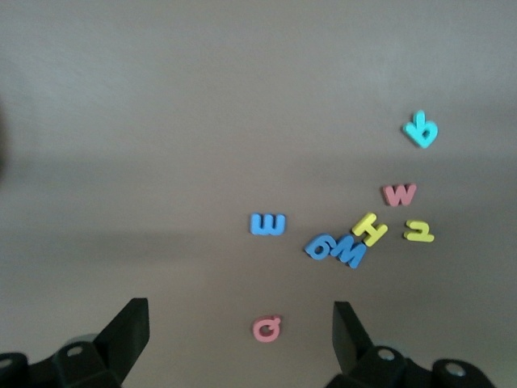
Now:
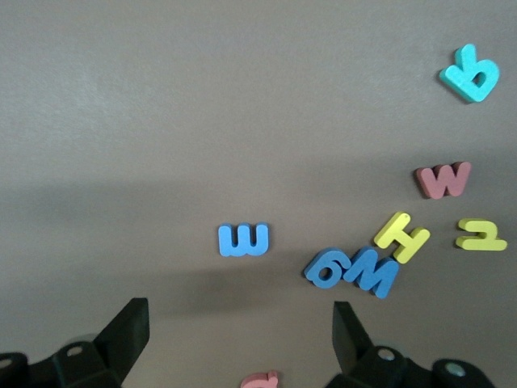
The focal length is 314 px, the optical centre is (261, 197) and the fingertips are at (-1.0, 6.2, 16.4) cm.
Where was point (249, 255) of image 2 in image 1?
[271, 235]
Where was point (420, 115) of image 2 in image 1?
[388, 151]
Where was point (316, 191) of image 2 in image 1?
[317, 194]
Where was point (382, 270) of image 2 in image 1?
[355, 250]
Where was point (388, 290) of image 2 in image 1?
[358, 263]
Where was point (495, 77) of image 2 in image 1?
[435, 133]
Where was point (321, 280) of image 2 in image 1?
[315, 254]
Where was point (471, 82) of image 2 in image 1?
[421, 135]
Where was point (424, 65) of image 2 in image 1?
[393, 120]
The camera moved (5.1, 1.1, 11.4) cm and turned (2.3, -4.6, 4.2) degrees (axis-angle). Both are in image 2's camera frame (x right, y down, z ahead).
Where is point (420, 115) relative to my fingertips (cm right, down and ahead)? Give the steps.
Match in image 1: (388, 151)
Lens distortion: small
Corrected for the turn = (388, 151) rotated by (-2.3, 4.6, -4.2) degrees = (414, 152)
Disparity in y = 152 - 115 = 37 px
Pixels from centre = 152 - 197 = -45 px
Depth = (focal length · move down - pixels from centre · move ahead) / disparity = (314 · 1.1 - (-45) · 11.4) / 37 = (345.4 - (-513)) / 37 = 858.4 / 37 = 23.2 cm
Right of the camera ≈ 11.9 cm
Down from the camera ≈ -6.1 cm
From the fingertips = (right, down, depth) - fingertips = (11.9, -6.1, 23.2) - (-1.0, 6.2, 16.4) = (12.9, -12.3, 6.8) cm
Between the fingers? no
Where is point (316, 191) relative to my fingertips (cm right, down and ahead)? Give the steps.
Match in image 1: (317, 194)
Lens distortion: small
Corrected for the turn = (317, 194) rotated by (-2.3, 4.6, -4.2) degrees = (344, 202)
Disparity in x = 344 - 316 = 28 px
Pixels from centre = 344 - 261 = 83 px
Depth = (focal length · move right - pixels from centre · move ahead) / disparity = (314 · 5.1 - 83 · 11.4) / 28 = (1601.4 - 946.2) / 28 = 655.2 / 28 = 23.4 cm
Right of the camera = (x - centre x) · depth / focal length = (316 - 261) · 23.4 / 314 = 4.1 cm
Down from the camera = (y - centre y) · depth / focal length = (191 - 197) · 23.4 / 314 = -0.4 cm
From the fingertips = (right, down, depth) - fingertips = (4.1, -0.4, 23.4) - (-1.0, 6.2, 16.4) = (5.1, -6.6, 7.0) cm
Between the fingers? no
